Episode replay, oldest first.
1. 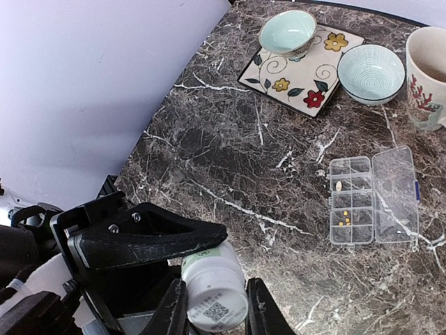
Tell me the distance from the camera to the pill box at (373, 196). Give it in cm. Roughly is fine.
30
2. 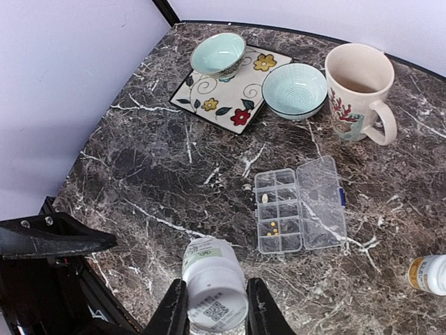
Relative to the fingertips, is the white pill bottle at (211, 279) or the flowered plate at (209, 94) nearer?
white pill bottle
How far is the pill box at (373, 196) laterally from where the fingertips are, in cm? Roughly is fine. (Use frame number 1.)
right 23
